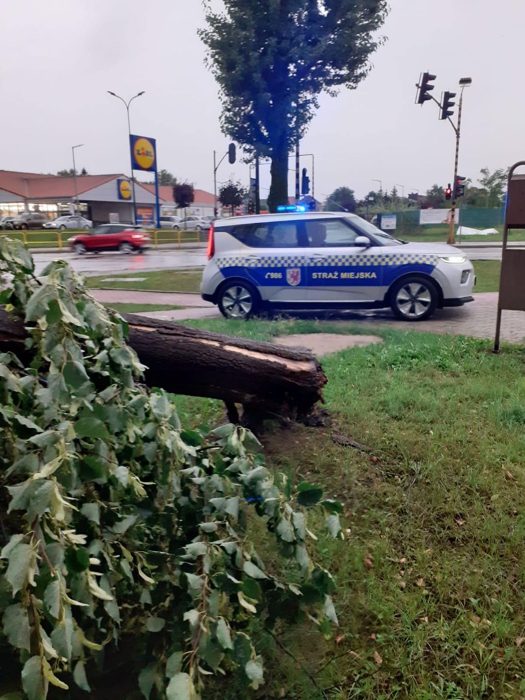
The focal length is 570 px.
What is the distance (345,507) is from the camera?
296 centimetres

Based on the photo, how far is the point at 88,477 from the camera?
1401mm

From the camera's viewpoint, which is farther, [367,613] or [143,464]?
[367,613]

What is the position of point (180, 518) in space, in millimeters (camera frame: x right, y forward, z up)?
(-277, 1923, -569)

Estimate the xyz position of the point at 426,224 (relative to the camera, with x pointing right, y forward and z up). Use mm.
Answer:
(9341, 32438, 7114)

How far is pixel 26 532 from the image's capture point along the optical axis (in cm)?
119

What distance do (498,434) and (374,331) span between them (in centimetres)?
366

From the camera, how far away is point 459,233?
99.8 feet

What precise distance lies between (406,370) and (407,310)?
3.26 m

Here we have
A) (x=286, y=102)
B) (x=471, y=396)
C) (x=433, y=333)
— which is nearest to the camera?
(x=471, y=396)

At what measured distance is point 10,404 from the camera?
1.54 metres

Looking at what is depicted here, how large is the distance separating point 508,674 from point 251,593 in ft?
3.55

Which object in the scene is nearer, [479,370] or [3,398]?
[3,398]

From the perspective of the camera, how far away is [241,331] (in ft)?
22.7

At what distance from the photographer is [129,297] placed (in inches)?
440

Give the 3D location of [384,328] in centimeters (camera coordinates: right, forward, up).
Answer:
(158, 741, 28)

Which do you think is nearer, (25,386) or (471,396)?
(25,386)

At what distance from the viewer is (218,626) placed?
53.4 inches

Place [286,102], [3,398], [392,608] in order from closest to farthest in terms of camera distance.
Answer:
[3,398] → [392,608] → [286,102]

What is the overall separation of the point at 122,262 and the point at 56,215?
56.8 feet

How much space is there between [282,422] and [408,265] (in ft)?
16.3

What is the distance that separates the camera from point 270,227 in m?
8.58

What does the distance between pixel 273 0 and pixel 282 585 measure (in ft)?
62.1
